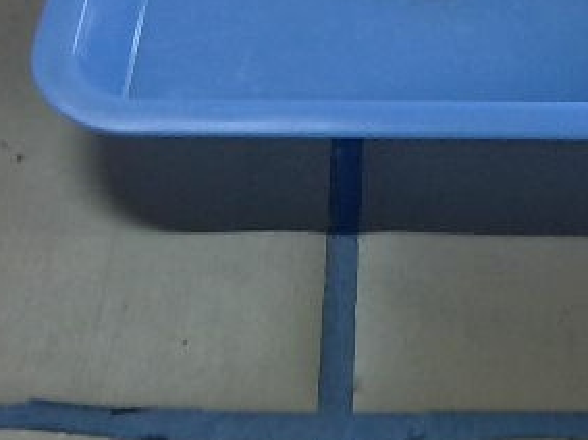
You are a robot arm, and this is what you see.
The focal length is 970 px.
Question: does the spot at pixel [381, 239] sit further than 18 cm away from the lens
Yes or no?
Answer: yes

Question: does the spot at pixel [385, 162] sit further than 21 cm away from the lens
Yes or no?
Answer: yes

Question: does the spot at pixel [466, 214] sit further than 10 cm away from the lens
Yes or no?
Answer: yes

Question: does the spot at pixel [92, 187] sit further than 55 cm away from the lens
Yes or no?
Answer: no

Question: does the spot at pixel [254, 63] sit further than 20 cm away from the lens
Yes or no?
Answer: yes

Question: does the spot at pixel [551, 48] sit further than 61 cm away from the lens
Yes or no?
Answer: no

